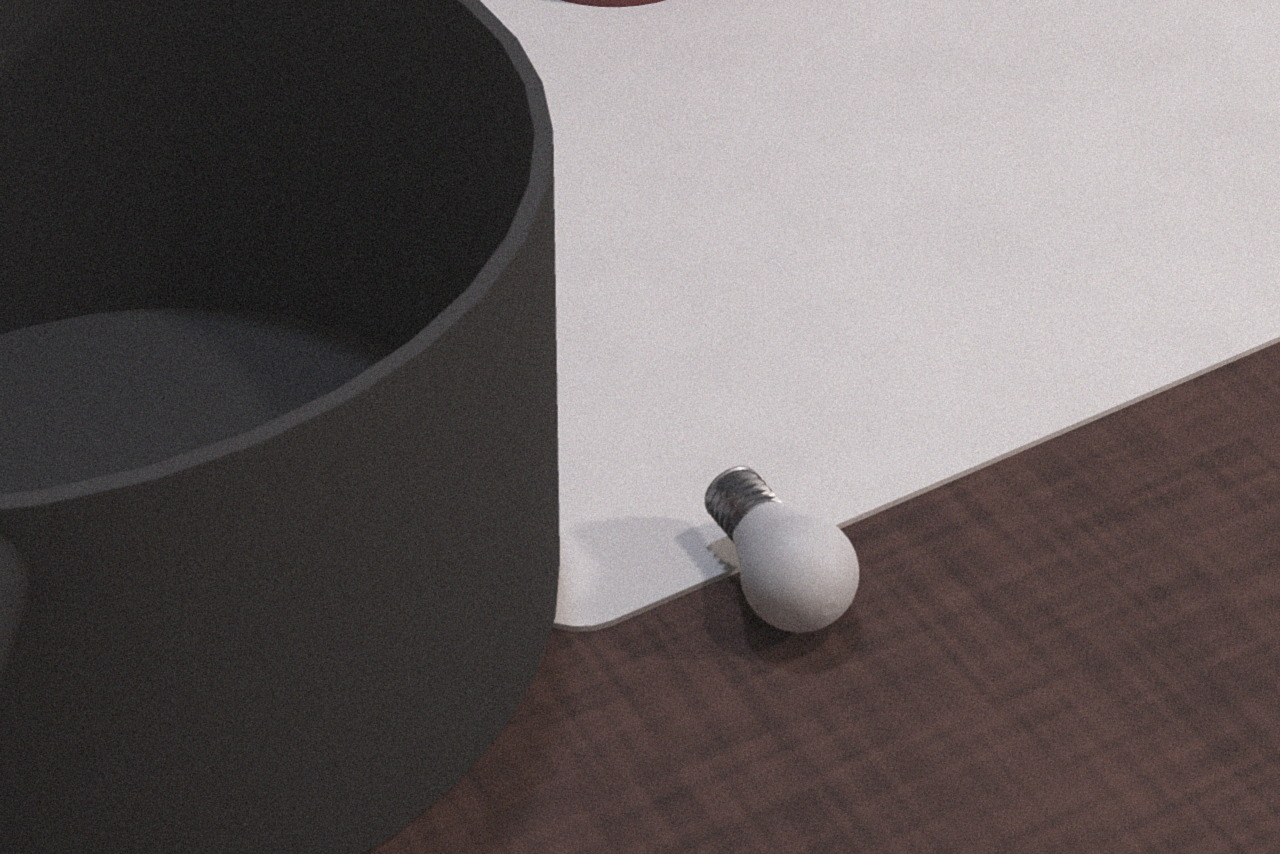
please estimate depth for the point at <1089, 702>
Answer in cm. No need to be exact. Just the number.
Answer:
41
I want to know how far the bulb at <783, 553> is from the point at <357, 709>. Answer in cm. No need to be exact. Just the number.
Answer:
9
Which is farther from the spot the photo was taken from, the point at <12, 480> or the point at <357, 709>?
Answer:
point at <12, 480>
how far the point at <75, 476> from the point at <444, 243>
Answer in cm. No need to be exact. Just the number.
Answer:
8
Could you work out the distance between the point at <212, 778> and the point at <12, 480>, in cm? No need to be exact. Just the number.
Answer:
12
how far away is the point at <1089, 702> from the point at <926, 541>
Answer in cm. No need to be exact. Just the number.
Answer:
5
